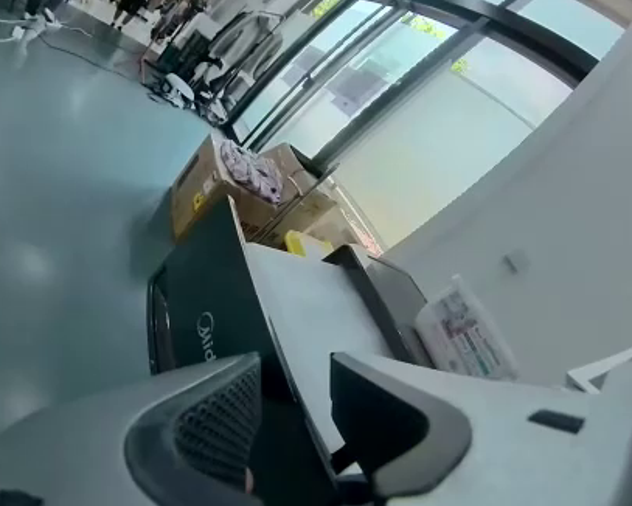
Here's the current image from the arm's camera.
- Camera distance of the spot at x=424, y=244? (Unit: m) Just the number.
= 1.03
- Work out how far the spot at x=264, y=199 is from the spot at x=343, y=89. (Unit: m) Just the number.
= 1.43
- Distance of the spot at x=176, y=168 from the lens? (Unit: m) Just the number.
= 1.43
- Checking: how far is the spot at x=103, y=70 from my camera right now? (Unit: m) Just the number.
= 1.30
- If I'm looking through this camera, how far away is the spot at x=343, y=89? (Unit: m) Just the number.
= 1.77
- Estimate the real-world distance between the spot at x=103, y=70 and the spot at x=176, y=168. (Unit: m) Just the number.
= 1.48
